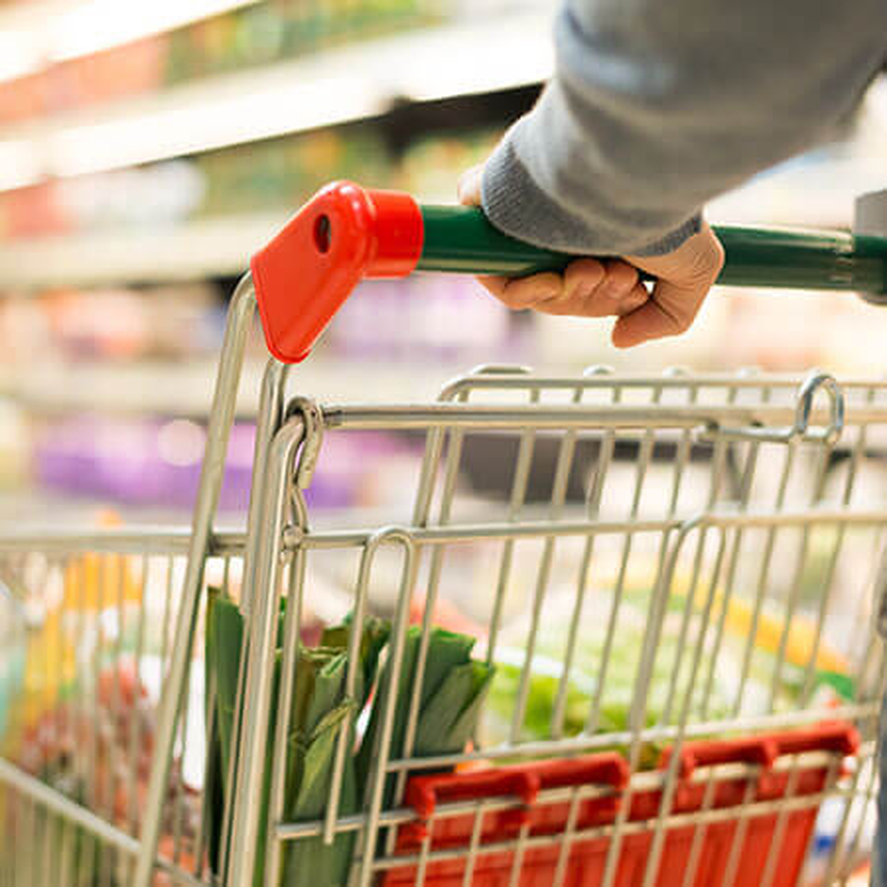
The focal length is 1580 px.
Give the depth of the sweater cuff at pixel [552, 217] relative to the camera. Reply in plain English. Roughly 70.3 cm from the viewpoint.
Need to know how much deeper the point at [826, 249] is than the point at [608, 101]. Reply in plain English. 20.2 cm more distance.
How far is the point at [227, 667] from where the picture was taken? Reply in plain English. Depth: 83.2 cm.
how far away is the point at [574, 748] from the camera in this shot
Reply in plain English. It's about 89.6 cm away.
